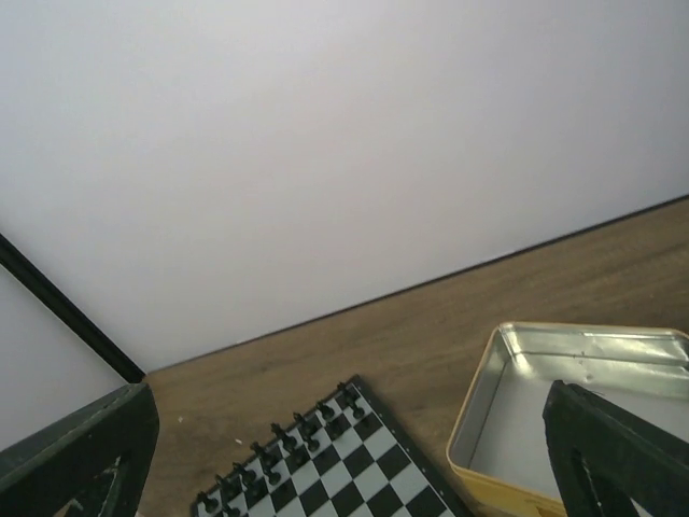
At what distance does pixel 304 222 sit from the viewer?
2.367 ft

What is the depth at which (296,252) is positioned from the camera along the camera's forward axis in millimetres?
757

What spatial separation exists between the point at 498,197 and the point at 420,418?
0.354 meters

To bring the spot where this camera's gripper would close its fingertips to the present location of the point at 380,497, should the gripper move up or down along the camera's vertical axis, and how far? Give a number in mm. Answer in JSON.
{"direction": "down", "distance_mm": 212}

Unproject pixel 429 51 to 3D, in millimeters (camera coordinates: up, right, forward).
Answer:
(275, 115, 553)

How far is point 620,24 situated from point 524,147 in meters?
0.175

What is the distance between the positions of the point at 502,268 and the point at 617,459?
2.015ft

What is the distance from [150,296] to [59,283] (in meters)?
0.207

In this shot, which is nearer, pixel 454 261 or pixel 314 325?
pixel 454 261

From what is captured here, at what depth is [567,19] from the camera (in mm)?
513

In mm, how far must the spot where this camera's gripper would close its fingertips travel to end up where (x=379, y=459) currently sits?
421

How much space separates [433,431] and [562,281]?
270 millimetres

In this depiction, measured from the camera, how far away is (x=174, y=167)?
0.699 metres

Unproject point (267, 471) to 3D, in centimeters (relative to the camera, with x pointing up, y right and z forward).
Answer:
(-26.8, -9.5, 52.7)

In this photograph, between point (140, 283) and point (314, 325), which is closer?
point (314, 325)

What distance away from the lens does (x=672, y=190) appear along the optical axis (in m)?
0.605

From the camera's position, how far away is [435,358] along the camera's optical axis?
572mm

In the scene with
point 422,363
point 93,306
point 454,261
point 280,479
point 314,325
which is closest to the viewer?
point 280,479

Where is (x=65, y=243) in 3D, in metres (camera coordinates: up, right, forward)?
(0.029, -0.551, 0.827)

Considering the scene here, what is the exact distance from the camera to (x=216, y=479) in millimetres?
547

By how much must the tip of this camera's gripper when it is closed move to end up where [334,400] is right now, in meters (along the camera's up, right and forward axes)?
(-0.160, -0.013, 0.482)

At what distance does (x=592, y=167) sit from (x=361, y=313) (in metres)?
0.425

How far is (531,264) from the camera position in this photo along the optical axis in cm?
62.7

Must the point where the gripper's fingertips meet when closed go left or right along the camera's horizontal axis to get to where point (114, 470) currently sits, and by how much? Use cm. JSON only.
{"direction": "left", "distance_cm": 4.7}

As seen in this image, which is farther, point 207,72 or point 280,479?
point 207,72

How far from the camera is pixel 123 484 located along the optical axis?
82mm

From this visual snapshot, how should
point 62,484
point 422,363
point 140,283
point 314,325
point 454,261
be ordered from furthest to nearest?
1. point 140,283
2. point 314,325
3. point 454,261
4. point 422,363
5. point 62,484
